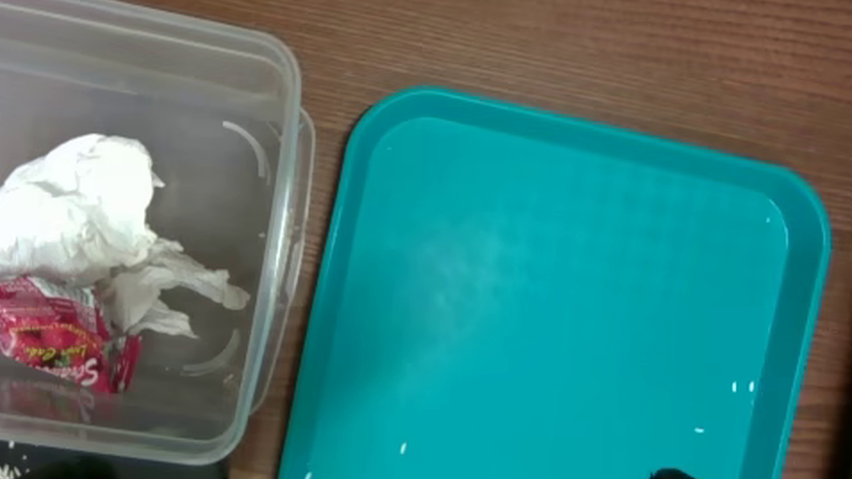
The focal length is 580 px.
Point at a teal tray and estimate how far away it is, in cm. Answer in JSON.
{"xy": [573, 278], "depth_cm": 35.8}
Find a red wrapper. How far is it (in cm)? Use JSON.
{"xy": [31, 319], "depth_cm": 28.7}
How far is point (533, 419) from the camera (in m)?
0.359
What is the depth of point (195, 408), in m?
0.336
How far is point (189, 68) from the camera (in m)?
0.312
